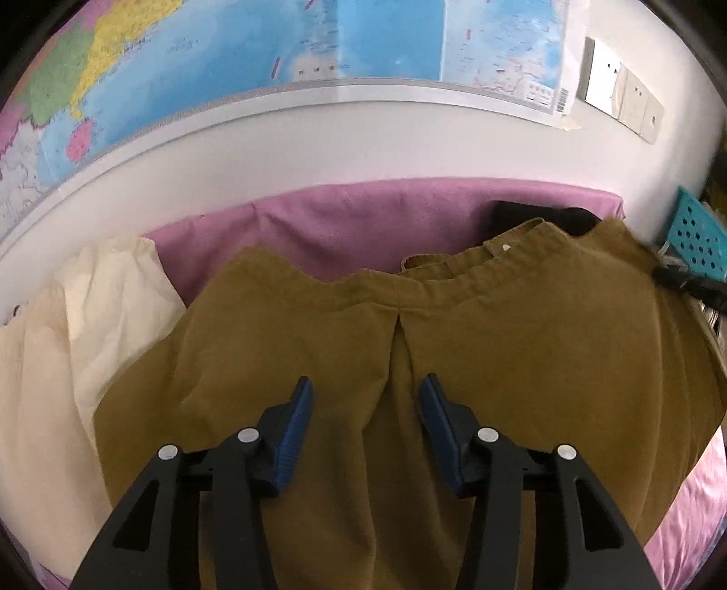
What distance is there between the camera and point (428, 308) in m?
0.150

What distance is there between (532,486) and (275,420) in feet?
0.278

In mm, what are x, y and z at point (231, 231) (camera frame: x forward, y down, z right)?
(193, -64, -102)

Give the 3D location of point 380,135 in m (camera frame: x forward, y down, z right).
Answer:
(0.177, -0.132, 0.013)

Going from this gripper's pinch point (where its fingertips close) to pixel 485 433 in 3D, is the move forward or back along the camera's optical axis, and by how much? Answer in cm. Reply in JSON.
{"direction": "back", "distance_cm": 5.7}

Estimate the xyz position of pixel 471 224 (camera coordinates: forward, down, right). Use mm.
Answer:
(241, -85, 102)

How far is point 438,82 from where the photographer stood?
0.479ft

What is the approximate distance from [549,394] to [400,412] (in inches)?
2.83

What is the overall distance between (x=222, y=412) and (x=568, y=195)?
39.3 centimetres

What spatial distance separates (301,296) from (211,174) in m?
0.117

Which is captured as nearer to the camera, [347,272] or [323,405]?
[323,405]

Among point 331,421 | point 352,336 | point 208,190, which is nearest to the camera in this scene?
point 331,421

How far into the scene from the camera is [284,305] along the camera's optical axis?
15.3 centimetres

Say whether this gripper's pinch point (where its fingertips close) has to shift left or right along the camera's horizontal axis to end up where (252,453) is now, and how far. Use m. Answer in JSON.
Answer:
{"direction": "left", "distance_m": 0.032}

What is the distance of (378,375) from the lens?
0.414ft

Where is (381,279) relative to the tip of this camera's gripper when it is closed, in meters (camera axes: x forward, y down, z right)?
(0.027, -0.055, 0.011)

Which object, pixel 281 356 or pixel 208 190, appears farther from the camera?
pixel 208 190

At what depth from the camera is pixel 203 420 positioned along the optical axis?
10.2 centimetres

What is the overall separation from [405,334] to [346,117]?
0.152m

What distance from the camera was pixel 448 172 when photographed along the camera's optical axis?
0.708ft

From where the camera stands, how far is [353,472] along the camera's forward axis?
0.095m

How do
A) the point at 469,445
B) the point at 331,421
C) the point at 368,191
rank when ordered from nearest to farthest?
the point at 469,445, the point at 331,421, the point at 368,191

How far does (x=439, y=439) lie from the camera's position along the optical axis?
0.086 metres

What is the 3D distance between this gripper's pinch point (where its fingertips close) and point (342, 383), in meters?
0.012

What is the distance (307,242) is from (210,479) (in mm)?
183

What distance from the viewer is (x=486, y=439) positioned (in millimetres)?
71

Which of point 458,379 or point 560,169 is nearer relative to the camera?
point 458,379
